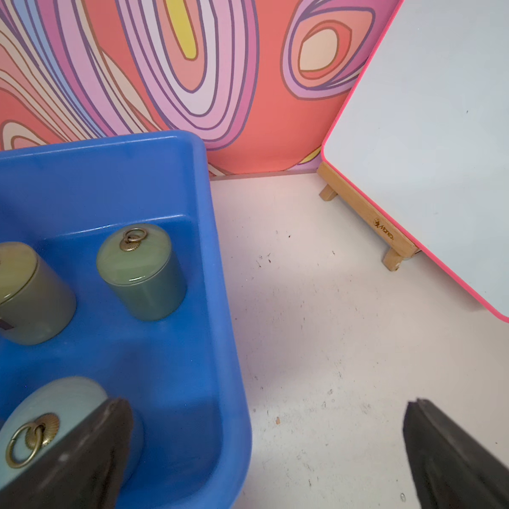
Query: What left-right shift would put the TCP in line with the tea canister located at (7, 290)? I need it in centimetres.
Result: left 26.9 centimeters
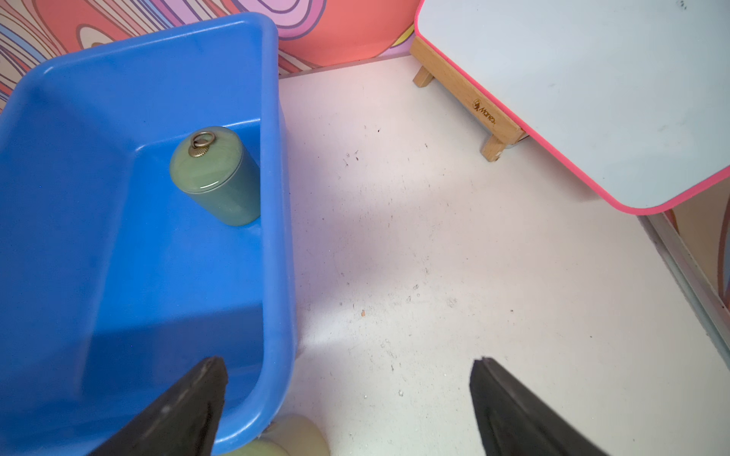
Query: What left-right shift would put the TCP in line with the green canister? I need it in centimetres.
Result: left 14.5 centimeters
